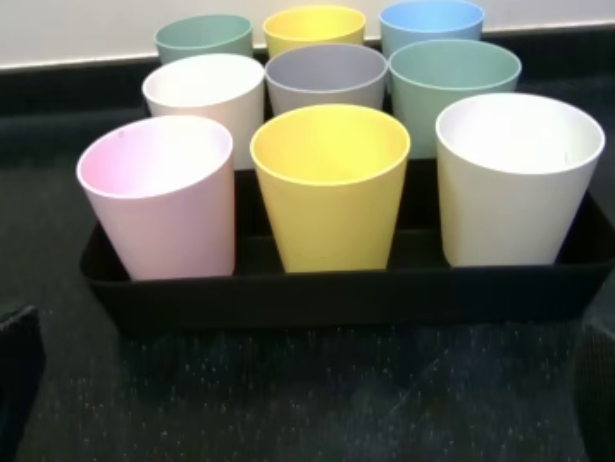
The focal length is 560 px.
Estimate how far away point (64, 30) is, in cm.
47.9
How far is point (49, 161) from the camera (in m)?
0.453
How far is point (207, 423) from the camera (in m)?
0.248
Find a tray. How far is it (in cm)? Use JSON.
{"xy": [340, 299], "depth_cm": 27.3}
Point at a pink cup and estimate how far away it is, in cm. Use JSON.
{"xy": [161, 199], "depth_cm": 24.3}
